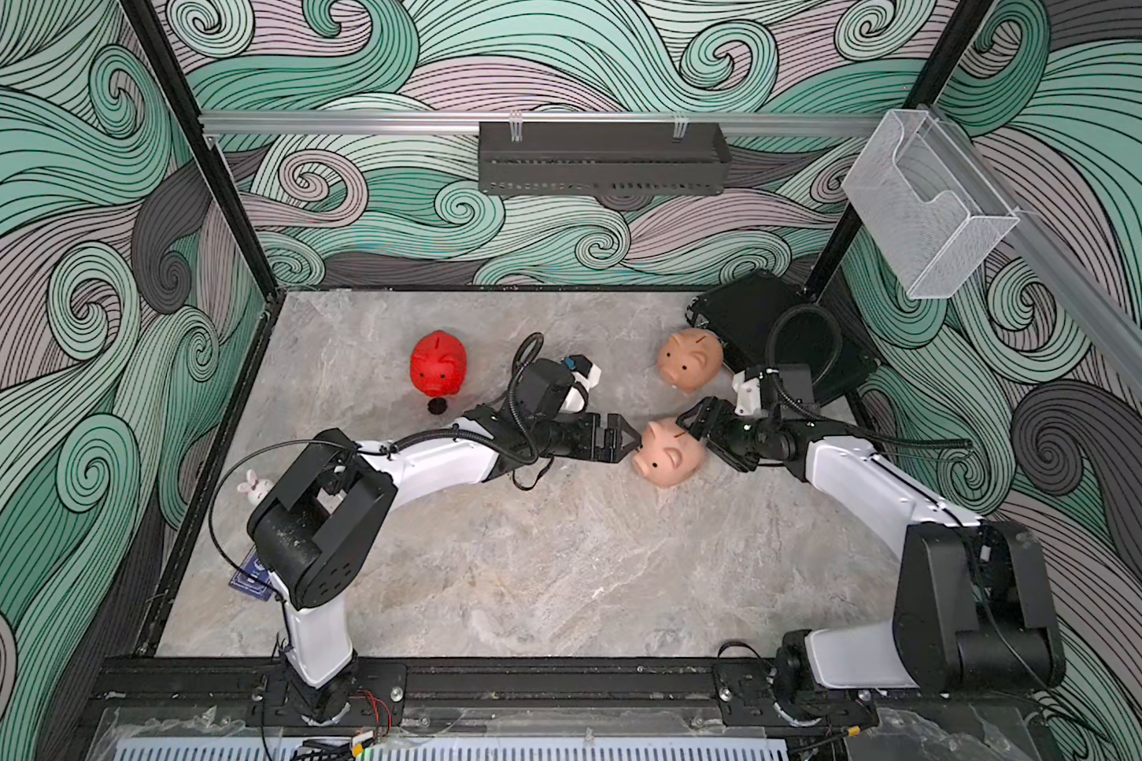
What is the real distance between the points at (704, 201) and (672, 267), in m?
0.170
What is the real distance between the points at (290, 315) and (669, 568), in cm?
87.3
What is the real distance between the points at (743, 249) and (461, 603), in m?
0.882
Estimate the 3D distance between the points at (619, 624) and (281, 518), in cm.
53.5
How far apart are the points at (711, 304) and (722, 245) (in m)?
0.156
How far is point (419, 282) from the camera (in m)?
1.259
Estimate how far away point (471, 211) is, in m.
1.145
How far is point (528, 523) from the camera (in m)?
0.905
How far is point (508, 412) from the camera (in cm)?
72.1
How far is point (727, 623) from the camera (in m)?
0.813
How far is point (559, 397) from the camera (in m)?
0.717
